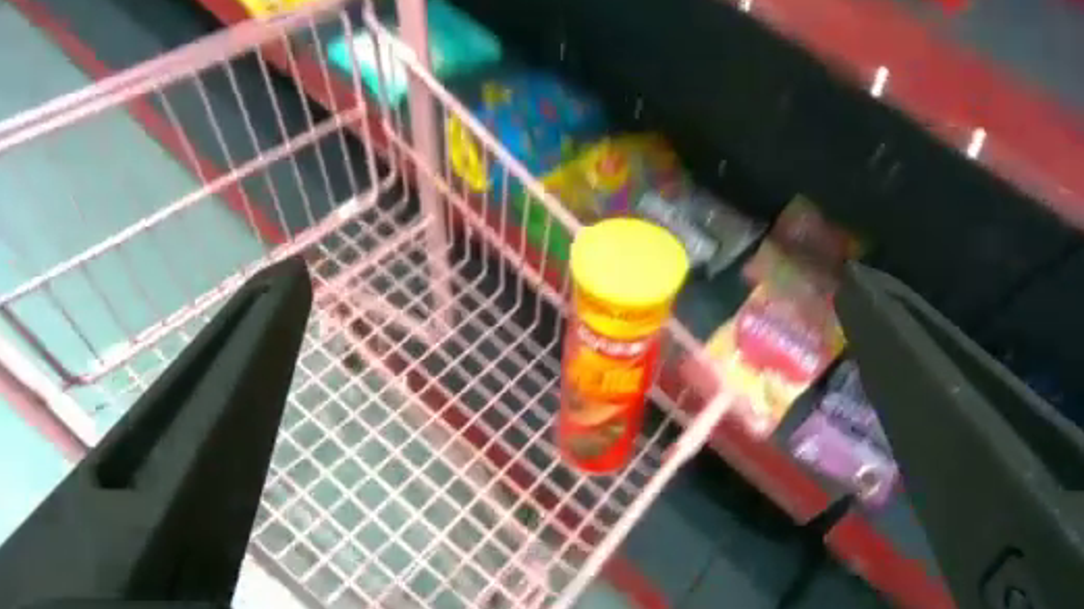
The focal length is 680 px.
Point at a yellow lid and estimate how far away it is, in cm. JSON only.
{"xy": [626, 256], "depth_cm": 41.4}
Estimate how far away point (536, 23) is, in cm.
96.0
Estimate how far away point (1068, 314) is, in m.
0.73
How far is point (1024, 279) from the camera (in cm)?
73.8
